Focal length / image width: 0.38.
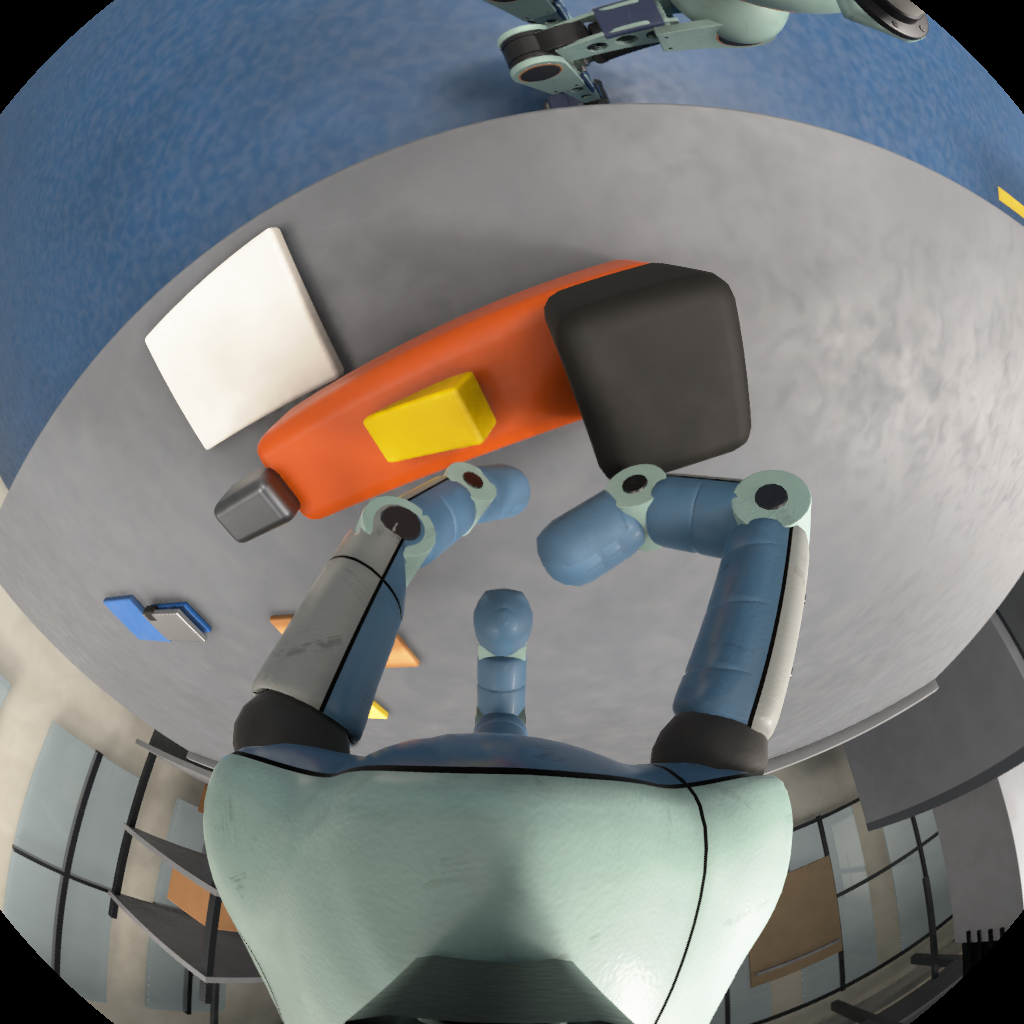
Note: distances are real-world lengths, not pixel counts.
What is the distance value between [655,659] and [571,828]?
1.270ft

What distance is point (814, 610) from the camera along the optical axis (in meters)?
0.323

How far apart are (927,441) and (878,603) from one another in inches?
9.75

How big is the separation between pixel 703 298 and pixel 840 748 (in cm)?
715.5

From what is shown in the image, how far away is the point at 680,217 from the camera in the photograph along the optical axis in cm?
13.4

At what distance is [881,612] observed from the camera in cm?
34.3

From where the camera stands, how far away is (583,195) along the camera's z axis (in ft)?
0.432

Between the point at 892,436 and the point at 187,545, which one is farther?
the point at 187,545

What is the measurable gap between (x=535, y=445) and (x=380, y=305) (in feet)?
0.364

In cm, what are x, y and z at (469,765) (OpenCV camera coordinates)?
(-0.3, 2.0, 2.6)

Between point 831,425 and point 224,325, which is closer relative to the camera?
point 224,325

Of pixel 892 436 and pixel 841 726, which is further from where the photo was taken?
pixel 841 726

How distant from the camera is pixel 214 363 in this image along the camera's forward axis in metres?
0.164

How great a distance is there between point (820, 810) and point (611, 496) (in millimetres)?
6799

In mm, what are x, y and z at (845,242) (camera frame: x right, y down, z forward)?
(186, -150, 122)

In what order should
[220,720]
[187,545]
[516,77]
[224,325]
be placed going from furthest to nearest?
[220,720]
[516,77]
[187,545]
[224,325]

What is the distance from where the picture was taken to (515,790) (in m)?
0.023

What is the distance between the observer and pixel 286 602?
1.015 feet

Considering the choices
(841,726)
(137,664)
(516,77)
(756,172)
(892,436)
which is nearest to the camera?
(756,172)

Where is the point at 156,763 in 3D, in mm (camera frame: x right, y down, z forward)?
(-3632, 2570, 2187)

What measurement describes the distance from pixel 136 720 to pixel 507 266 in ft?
15.630

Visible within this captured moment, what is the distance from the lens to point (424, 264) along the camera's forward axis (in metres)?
0.153

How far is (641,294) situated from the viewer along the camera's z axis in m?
0.079
